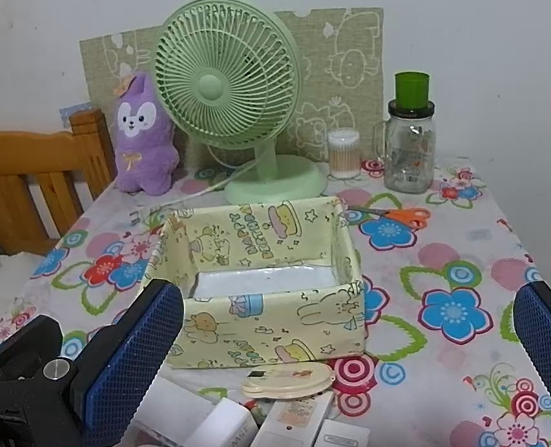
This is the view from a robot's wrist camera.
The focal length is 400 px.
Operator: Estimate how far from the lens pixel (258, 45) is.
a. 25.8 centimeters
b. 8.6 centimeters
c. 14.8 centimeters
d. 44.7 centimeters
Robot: d. 44.7 centimeters
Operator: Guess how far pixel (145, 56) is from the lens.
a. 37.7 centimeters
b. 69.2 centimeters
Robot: b. 69.2 centimeters
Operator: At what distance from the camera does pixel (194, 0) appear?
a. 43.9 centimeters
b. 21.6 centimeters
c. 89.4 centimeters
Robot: a. 43.9 centimeters
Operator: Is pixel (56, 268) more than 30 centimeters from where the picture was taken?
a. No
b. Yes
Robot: b. Yes
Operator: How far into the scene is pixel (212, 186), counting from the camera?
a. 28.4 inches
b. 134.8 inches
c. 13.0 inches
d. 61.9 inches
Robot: a. 28.4 inches
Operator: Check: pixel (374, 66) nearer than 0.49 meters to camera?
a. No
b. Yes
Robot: a. No
